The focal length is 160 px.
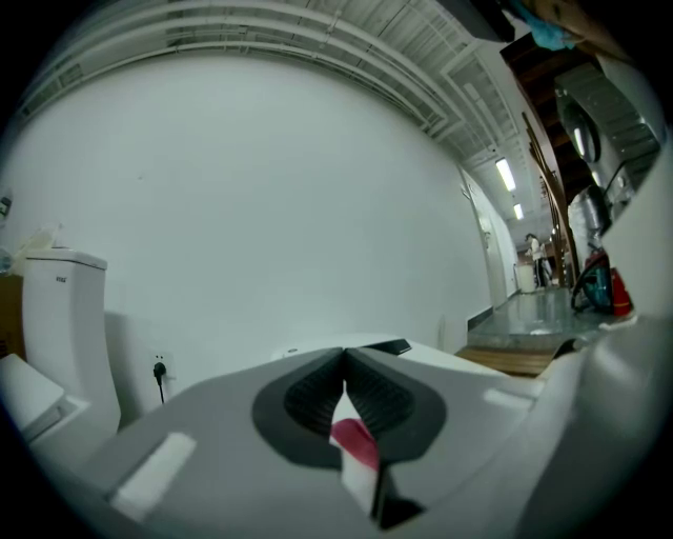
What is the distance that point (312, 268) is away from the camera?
1.739ft

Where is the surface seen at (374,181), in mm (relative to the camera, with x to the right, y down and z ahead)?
(183, -468, 777)

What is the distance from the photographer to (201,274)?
0.37 metres

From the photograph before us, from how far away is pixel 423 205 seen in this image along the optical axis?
96.8cm

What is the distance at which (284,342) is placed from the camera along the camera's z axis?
0.44 meters

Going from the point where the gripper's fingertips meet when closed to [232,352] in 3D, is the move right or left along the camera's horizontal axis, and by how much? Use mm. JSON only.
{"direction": "left", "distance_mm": 315}

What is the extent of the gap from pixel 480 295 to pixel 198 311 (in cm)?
197.0

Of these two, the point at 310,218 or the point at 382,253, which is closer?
the point at 310,218

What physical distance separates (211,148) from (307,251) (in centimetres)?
56.7

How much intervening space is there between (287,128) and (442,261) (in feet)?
3.83

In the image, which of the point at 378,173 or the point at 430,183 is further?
the point at 430,183

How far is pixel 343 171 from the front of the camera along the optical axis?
68.7 centimetres

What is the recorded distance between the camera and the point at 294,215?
0.54 meters

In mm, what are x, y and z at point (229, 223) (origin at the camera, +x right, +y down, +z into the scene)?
(-347, -142, 430)

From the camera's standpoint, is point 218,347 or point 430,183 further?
point 430,183

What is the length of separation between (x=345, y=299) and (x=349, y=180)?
544 millimetres

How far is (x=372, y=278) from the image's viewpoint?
0.64m

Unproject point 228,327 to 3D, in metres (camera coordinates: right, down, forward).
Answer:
(-0.317, 0.167, 0.382)

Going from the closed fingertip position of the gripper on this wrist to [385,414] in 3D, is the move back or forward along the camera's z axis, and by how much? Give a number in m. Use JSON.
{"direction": "back", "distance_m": 0.052}

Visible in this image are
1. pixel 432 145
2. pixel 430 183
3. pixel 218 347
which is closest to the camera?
pixel 218 347

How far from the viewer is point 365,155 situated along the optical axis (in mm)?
795

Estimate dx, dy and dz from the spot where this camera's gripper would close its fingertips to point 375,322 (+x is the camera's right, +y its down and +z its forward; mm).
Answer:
(134, 162, 501)

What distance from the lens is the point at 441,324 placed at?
832 mm

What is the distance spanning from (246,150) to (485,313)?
7.356ft

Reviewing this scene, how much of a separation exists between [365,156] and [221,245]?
85.4cm

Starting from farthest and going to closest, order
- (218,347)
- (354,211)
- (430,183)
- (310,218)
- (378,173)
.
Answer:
(430,183)
(378,173)
(354,211)
(310,218)
(218,347)

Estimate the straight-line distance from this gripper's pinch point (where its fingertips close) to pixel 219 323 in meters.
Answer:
0.45
